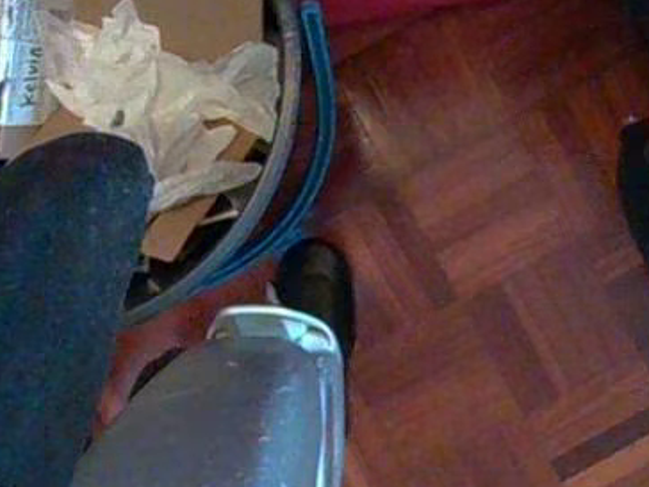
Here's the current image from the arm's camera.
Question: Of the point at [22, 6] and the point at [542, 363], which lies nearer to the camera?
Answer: The point at [22, 6] is closer to the camera.

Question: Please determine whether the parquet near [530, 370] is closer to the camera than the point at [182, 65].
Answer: No.

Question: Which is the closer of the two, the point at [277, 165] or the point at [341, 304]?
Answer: The point at [277, 165] sits closer.

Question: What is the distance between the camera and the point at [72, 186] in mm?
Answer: Around 84 millimeters.

